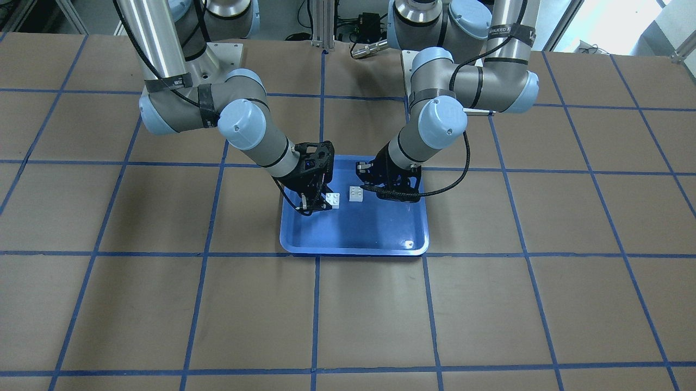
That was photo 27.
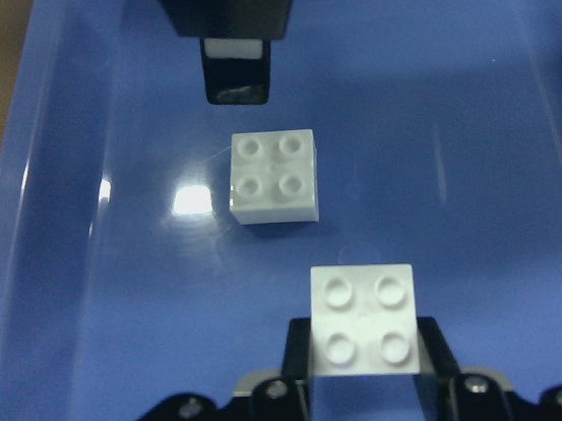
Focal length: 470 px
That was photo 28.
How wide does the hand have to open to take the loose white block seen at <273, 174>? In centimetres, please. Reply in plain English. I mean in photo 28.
The loose white block seen at <273, 174> has a width of 3.2 cm.
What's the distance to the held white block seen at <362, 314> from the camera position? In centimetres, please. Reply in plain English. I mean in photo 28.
From the lens, the held white block seen at <362, 314> is about 14.1 cm away.
